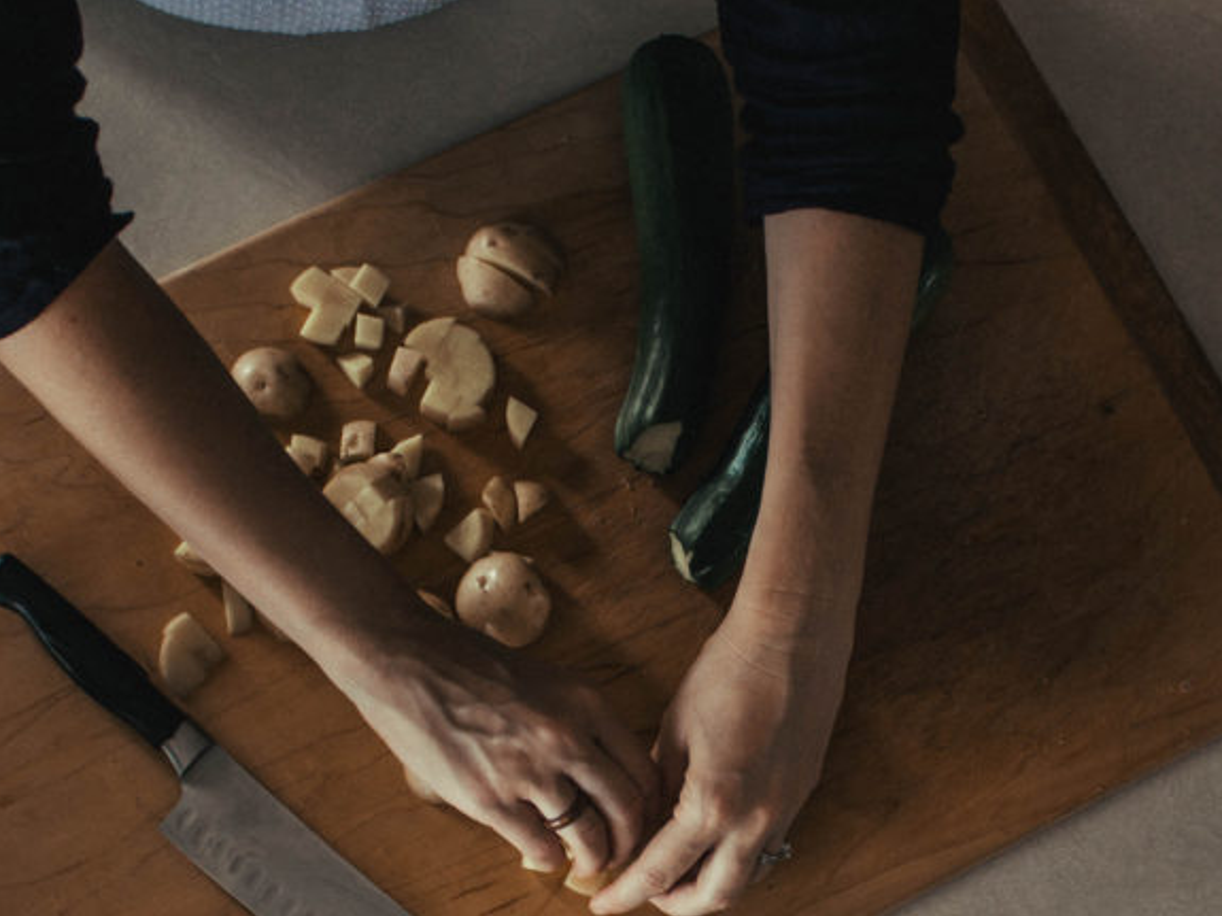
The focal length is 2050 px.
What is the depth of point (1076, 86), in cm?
101.9
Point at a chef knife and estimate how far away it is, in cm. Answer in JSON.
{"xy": [260, 836], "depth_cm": 92.5}
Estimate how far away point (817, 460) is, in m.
0.891
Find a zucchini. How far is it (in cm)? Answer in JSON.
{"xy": [676, 241], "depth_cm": 94.1}
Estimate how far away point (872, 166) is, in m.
0.873
